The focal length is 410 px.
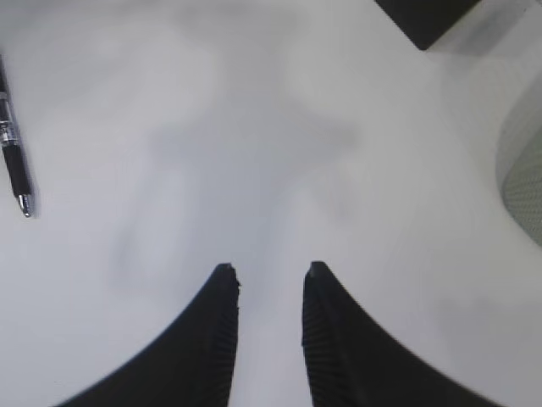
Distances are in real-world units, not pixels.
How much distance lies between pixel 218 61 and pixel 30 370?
275 mm

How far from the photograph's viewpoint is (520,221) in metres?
0.360

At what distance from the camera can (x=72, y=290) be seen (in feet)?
1.019

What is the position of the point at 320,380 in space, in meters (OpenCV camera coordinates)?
(0.011, 0.043, 0.094)

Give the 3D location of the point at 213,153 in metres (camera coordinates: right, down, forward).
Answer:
(-0.048, -0.027, 0.341)

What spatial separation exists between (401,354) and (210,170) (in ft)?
0.910

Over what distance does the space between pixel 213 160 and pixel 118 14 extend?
14.7cm

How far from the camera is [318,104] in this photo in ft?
1.185

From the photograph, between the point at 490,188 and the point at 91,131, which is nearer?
the point at 91,131

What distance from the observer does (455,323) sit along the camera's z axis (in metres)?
0.342

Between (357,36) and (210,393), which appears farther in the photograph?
(357,36)

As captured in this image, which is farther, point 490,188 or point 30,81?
point 490,188

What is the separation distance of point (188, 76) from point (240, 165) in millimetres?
87

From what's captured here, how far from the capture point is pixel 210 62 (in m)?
0.353

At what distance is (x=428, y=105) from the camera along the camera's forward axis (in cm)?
37.6

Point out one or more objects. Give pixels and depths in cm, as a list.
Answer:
- pen (14,160): 31.0 cm

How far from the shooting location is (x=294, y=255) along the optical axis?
0.335 m

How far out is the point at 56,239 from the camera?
31.5cm
